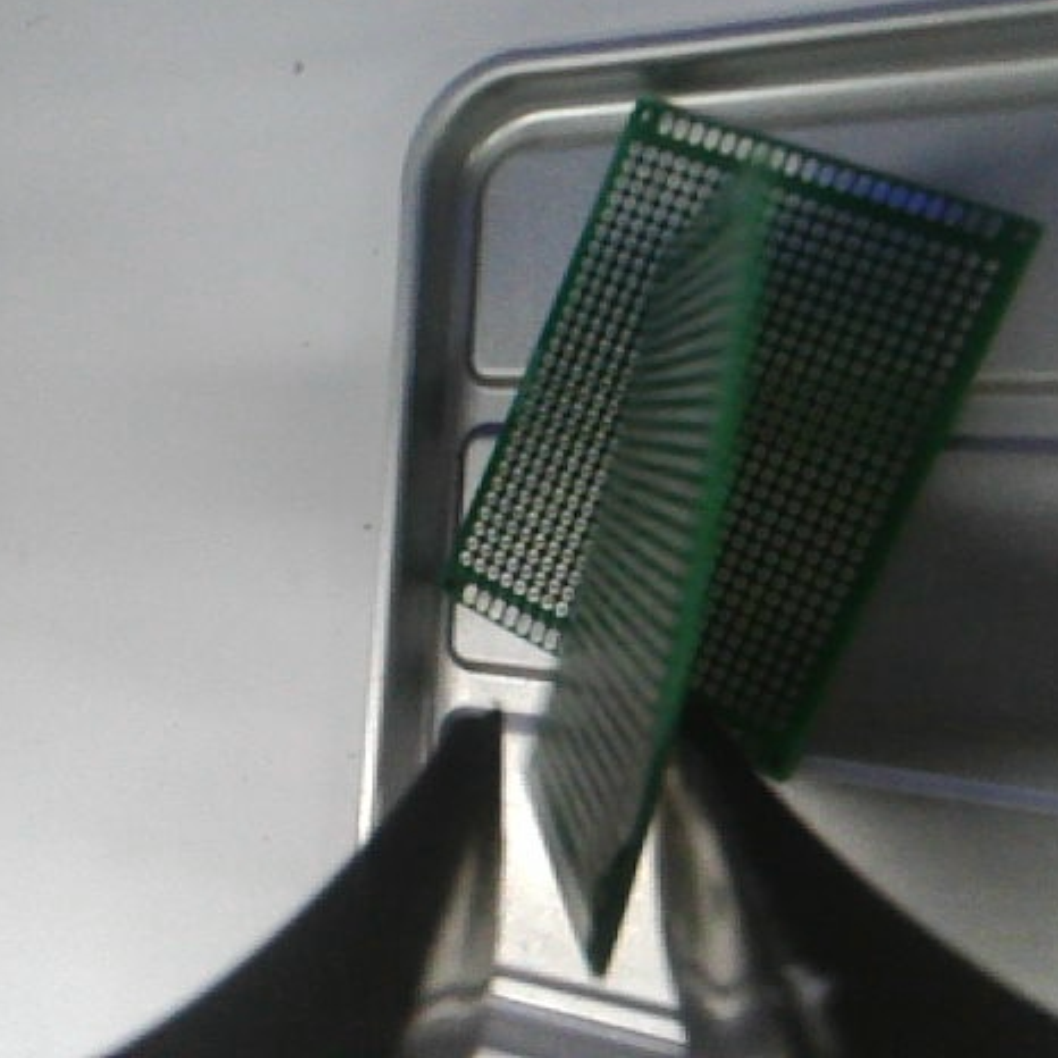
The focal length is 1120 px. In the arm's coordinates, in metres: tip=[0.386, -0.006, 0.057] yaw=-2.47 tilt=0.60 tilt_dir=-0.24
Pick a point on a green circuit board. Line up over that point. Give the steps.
Green circuit board: pixel (666, 584)
Spot straight below the gripper: (585, 794)
Gap right in the picture ≈ 0.012 m
Gap up in the picture ≈ 0.021 m
Picture right, in the arm's axes = (cos(yaw), sin(yaw)) = (cos(-2.47), sin(-2.47)) = (-0.783, -0.622)
Picture up, in the arm's axes = (-sin(yaw), cos(yaw)) = (0.622, -0.783)
Move = gap right × picture right + gap up × picture up = 0.012 × (-0.783, -0.622) + 0.021 × (0.622, -0.783) = (0.004, -0.024) m
Goal = tip + move = (0.386, -0.006) + (0.004, -0.024) = (0.390, -0.030) m
Length of the move = √(0.004² + (-0.024)²) = 0.024 m
Lined up already (within 0.02 m)? 0.024 ≥ 0.02, so no
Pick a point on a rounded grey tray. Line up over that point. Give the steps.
Rounded grey tray: pixel (432, 241)
Spot straight below the gripper: (585, 794)
Gap right in the picture ≈ -0.041 m
Gap up in the picture ≈ 0.077 m
Picture right, in the arm's axes = (cos(yaw), sin(yaw)) = (cos(-2.47), sin(-2.47)) = (-0.783, -0.622)
Picture up, in the arm's axes = (-sin(yaw), cos(yaw)) = (0.622, -0.783)
Move = gap right × picture right + gap up × picture up = -0.041 × (-0.783, -0.622) + 0.077 × (0.622, -0.783) = (0.080, -0.035) m
Goal = tip + move = (0.386, -0.006) + (0.080, -0.035) = (0.466, -0.041) m
Length of the move = √(0.080² + (-0.035)²) = 0.087 m
Lined up already (within 0.02 m)? 0.087 ≥ 0.02, so no
